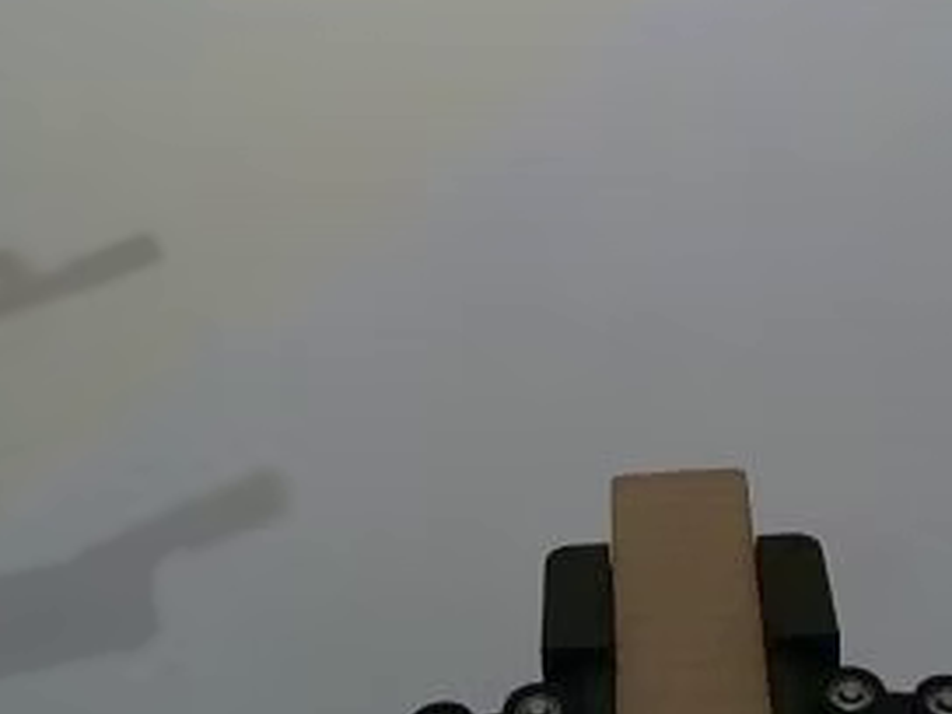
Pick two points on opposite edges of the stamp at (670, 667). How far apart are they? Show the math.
Physical size ≈ 1.7 cm
Endpoints: (617, 670), (767, 664)
Size in the image = √((767 - 617)² + (670 - 664)²) = 150 px
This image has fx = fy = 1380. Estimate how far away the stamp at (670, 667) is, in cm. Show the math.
Depth = focal length · physical size / size in the image = 1380 · 1.7 / 150 = 15.6 cm
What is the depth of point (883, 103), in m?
0.336
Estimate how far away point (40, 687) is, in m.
0.230
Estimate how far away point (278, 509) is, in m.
0.256
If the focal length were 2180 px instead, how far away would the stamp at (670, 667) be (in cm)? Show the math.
Depth = focal length · physical size / size in the image = 2180 · 1.7 / 150 = 24.7 cm
